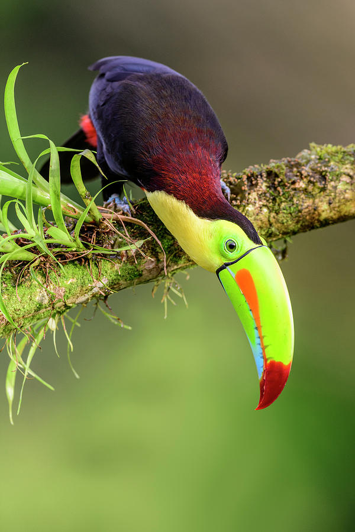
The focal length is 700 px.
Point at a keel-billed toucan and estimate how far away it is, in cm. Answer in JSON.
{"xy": [189, 193], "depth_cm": 59.2}
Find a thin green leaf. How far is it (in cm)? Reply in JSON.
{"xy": [16, 127], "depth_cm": 57.1}
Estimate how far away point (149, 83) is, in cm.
68.5
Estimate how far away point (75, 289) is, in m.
0.583
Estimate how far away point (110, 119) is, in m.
0.683
